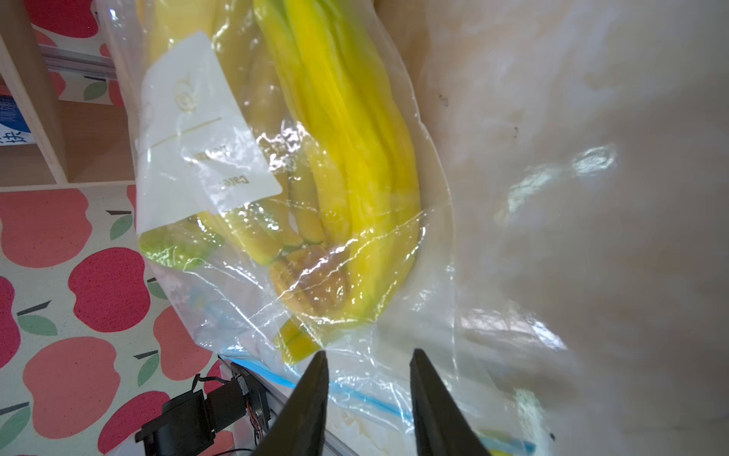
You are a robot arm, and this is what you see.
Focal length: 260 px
Quick one: depth of the point at (485, 53)?
Answer:
~10.1 cm.
Estimate the distance between the camera and the point at (210, 155).
Answer:
~9.2 cm.
What's farther from the viewpoint: the point at (115, 97) or the point at (152, 155)?
Answer:
The point at (115, 97).
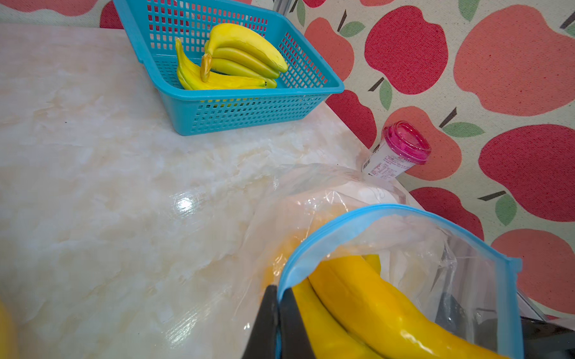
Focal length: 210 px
Quick one: depth of the point at (520, 73)?
Answer:
~38.6 cm.
Estimate the distance between the camera and the point at (231, 191).
Answer:
~31.9 cm.
What's farther from the viewpoint: the point at (511, 220) or the point at (96, 323)?
Answer:
The point at (511, 220).
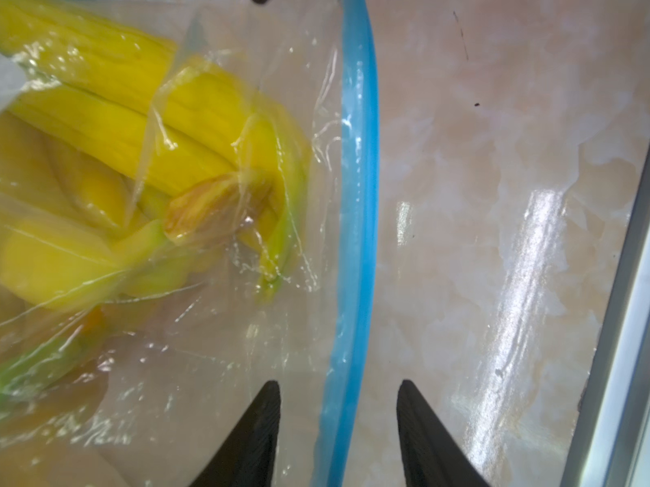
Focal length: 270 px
Quick one: depth of the point at (464, 132)?
Answer:
~14.9 cm.
Estimate the distance between the camera and the point at (620, 44).
Answer:
~12.9 cm.
